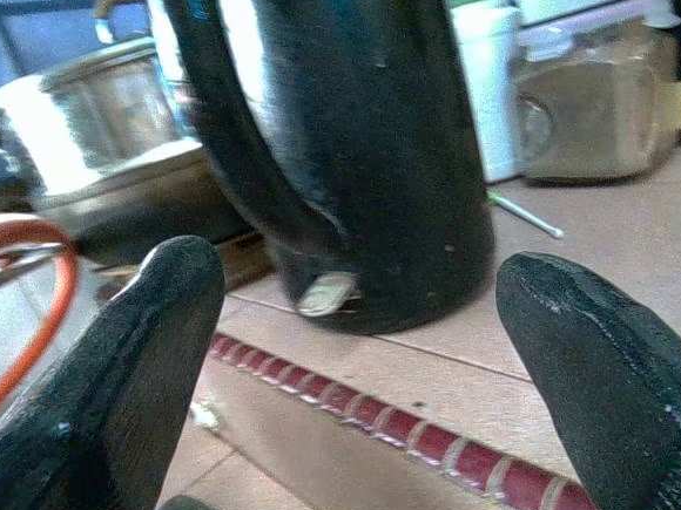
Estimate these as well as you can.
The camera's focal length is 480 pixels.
depth from camera for the black kettle at (344,148)
Answer:
24.9 cm.
Depth estimate for the spot at (435,386), please.
Answer:
23.5 cm.
From the camera, how far is the spot at (424,290)?
Answer:
28.0 cm.
Along the viewing direction, how far away is the spot at (132,212)?
Answer:
35.1 cm.
What's the range from the camera to the spot at (680,97)?
Answer:
42.5 cm.
Estimate the camera's range to the spot at (446,412).
Answer:
21.7 cm.
how far is it the spot at (680,97) to the black kettle at (344,148)
Answer:
36.5 cm.
Which is the more faraway one, the spot at (676,240) or the spot at (361,394)?
Answer:
The spot at (676,240).
